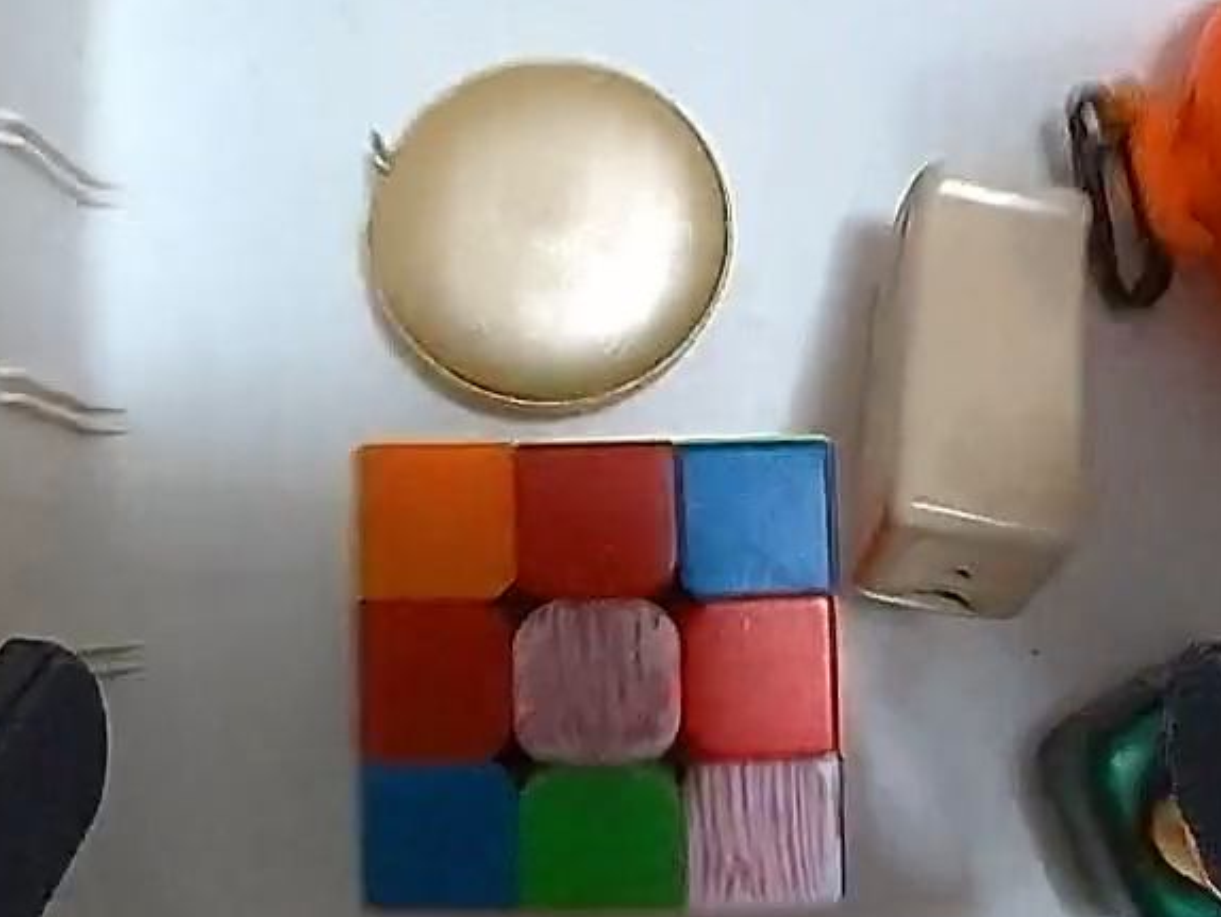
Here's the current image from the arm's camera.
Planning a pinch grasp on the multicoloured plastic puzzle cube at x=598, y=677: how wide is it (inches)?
2 inches, roughly.
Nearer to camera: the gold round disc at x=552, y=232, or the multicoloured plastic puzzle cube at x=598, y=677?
The multicoloured plastic puzzle cube is closest.
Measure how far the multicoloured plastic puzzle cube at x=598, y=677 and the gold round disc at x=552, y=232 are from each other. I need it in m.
Just about 0.07 metres.
